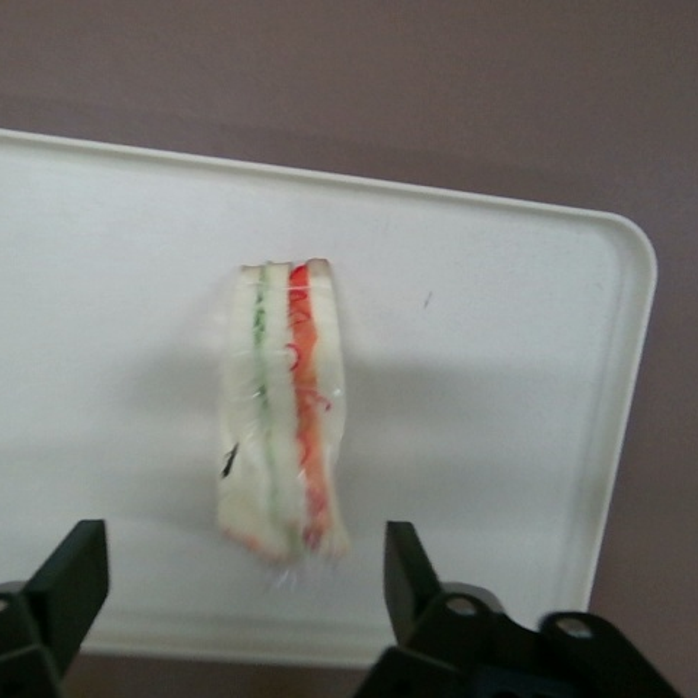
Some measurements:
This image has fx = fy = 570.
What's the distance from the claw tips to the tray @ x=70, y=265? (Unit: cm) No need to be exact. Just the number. 18
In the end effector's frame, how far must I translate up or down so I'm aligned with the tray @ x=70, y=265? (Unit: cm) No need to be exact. 8 up
